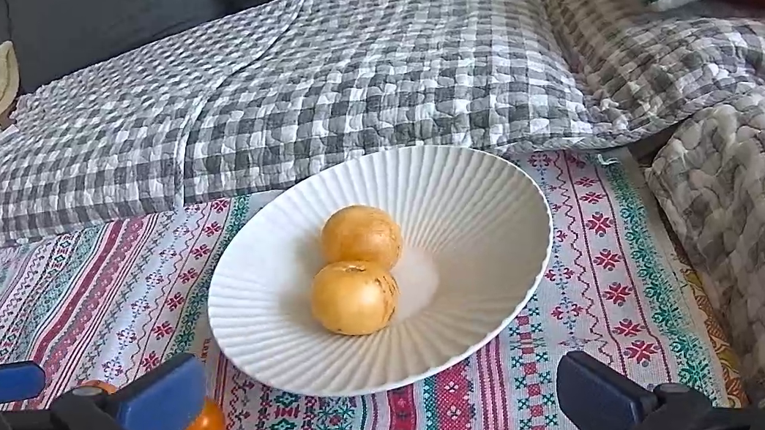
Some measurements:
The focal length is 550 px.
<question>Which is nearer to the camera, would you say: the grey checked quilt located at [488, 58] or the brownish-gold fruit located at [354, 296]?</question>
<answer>The brownish-gold fruit.</answer>
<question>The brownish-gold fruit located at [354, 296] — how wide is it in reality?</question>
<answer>4.8 centimeters.</answer>
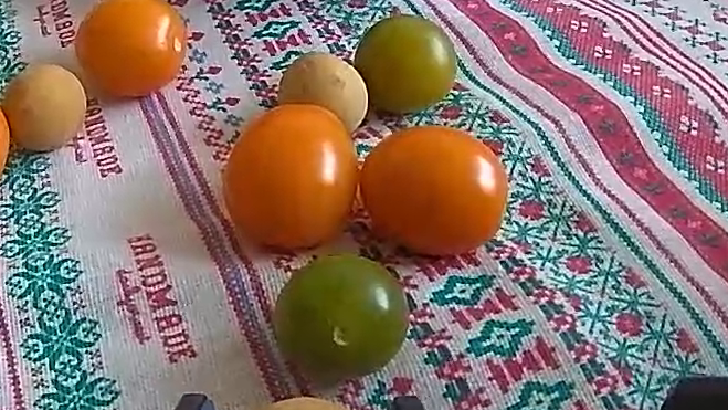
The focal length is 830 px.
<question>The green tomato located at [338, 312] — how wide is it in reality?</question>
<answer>2.8 centimeters.</answer>
